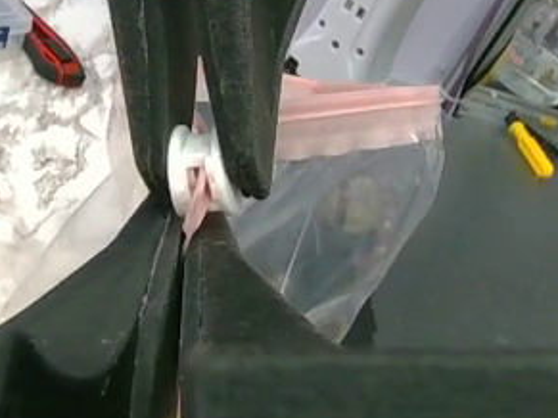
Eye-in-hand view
depth reading for pixel <457, 140> - 87.0 cm
camera-to-pixel <545, 232> distance - 80.8 cm
nearer item, pixel <234, 77> vs pixel <232, 311> - Pixel <232, 311>
range pixel <545, 232> to pixel <457, 140> - 13.9 cm
camera range to pixel <140, 259> - 10.4 cm
pixel <413, 73> distance to camera - 93.2 cm
depth at pixel <543, 344> - 67.6 cm
